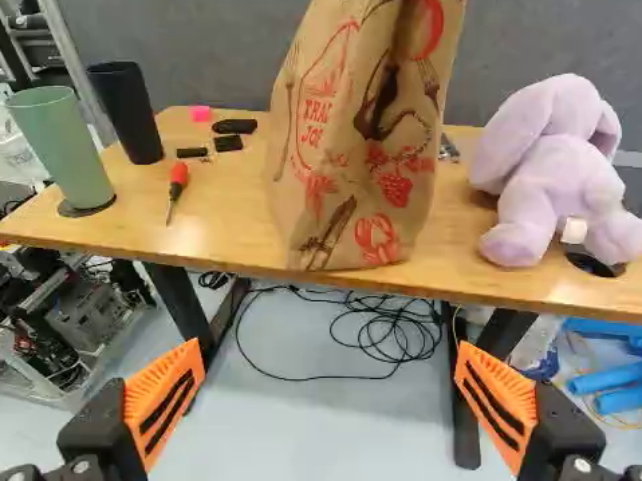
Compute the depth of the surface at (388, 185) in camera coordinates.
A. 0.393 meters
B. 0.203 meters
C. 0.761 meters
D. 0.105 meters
A
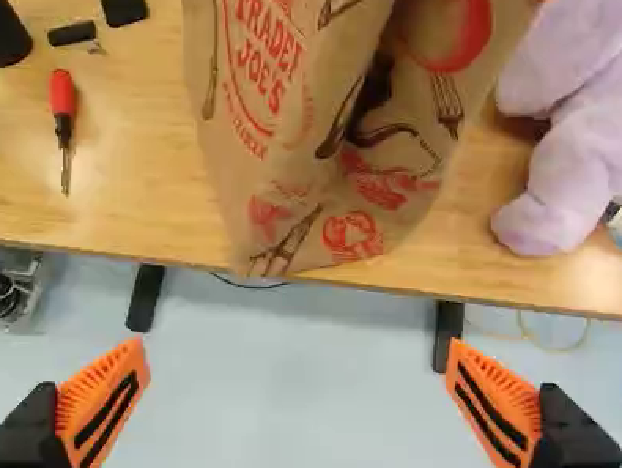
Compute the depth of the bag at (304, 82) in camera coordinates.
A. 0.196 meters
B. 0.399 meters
A
